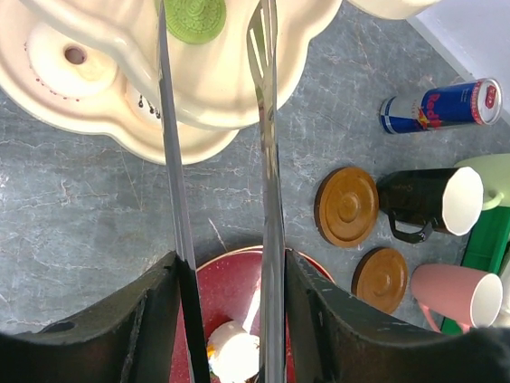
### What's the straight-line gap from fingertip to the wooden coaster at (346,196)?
It's 36.4 cm.

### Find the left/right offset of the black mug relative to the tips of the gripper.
Close to 24.0 cm to the right.

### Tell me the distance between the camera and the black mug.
Looks like 40.8 cm.

